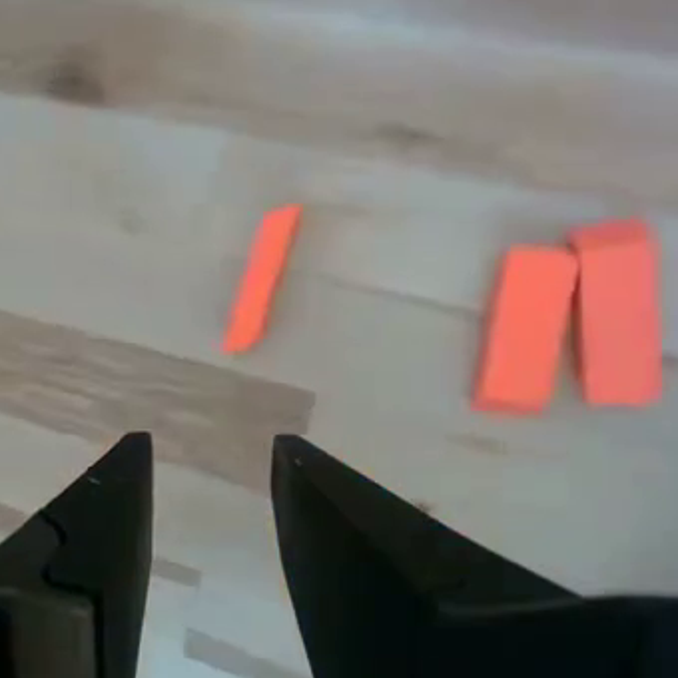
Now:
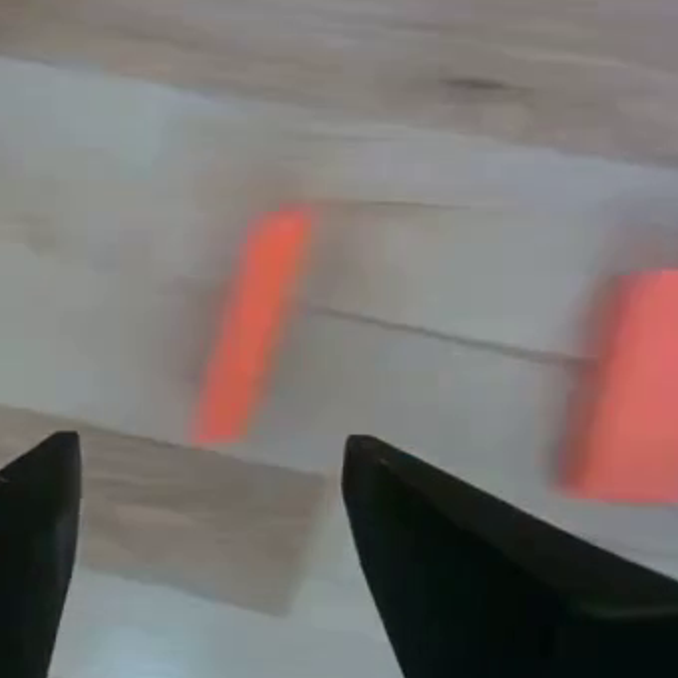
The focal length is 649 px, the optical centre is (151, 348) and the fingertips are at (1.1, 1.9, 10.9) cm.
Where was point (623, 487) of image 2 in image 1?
[507, 403]
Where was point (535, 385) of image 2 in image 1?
[445, 328]
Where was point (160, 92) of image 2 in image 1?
[214, 133]
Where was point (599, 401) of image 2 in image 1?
[488, 341]
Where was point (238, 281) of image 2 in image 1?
[253, 254]
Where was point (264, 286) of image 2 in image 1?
[270, 257]
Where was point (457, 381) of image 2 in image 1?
[395, 325]
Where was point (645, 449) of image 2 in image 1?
[520, 376]
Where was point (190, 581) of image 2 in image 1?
[216, 468]
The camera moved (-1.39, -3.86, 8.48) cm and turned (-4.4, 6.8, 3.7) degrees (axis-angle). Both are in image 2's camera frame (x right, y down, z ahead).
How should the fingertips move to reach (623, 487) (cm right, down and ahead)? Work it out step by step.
Same point in image 1: (507, 403)
Lens distortion: small
With the camera's turn undone = (507, 403) rotated by (4.4, -6.8, -3.7) degrees = (413, 332)
Shift in x = 413 - 623 = -210 px
Pixels from centre = 413 - 151 = 262 px
Depth = (focal length * move right - pixels from centre * move ahead) / shift = (649 * (-1.39) - 262 * 8.48) / (-210) = (-902.11 - 2221.76) / (-210) = -3123.87 / (-210) = 14.9 cm
Right of the camera: about 11.0 cm
Down from the camera: about 3.2 cm
From the fingertips = (right, down, depth) - fingertips = (11.0, 3.2, 14.9) - (1.1, 1.9, 10.9) = (9.9, 1.3, 4.0) cm
Between the fingers? no
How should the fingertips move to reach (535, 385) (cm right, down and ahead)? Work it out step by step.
Same point in image 1: (445, 328)
Lens distortion: small
With the camera's turn undone = (445, 328) rotated by (4.4, -6.8, -3.7) degrees = (355, 264)
Shift in x = 355 - 535 = -180 px
Pixels from centre = 355 - 151 = 204 px
Depth = (focal length * move right - pixels from centre * move ahead) / shift = (649 * (-1.39) - 204 * 8.48) / (-180) = (-902.11 - 1729.92) / (-180) = -2632.03 / (-180) = 14.6 cm
Right of the camera = (x - centre x) * depth / focal length = (535 - 151) * 14.6 / 649 = 8.6 cm
Down from the camera = (y - centre y) * depth / focal length = (385 - 348) * 14.6 / 649 = 0.8 cm
From the fingertips = (right, down, depth) - fingertips = (8.6, 0.8, 14.6) - (1.1, 1.9, 10.9) = (7.5, -1.1, 3.7) cm
Between the fingers? no
